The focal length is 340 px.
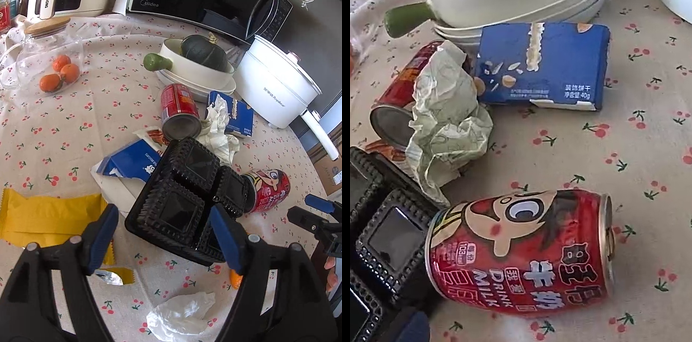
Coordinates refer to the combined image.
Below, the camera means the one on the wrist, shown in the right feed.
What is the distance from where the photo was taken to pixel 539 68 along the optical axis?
22.4 cm

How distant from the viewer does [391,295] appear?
16.8 centimetres

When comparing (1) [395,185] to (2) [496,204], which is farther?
(1) [395,185]

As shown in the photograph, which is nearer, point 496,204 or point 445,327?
point 496,204

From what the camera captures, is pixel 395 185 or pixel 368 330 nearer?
pixel 368 330

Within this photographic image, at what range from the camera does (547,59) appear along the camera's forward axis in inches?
8.72

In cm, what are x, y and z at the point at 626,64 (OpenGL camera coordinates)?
(8.0, 8.6, -25.1)

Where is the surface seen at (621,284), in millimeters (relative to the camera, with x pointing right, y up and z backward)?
(49, -56, -158)

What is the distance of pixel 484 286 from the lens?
14.5 centimetres

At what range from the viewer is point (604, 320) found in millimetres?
150

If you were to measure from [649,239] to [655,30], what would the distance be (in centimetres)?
19.8

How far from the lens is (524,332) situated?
0.160m

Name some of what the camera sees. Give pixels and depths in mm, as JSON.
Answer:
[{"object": "blue box", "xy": [543, 66], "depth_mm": 223}, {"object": "red milk can", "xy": [523, 253], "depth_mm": 138}]

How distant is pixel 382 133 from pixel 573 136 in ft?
0.482

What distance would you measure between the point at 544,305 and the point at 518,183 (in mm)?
88

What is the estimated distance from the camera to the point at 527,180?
212 mm

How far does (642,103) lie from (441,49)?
5.48 inches

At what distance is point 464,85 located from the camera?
21.2 cm
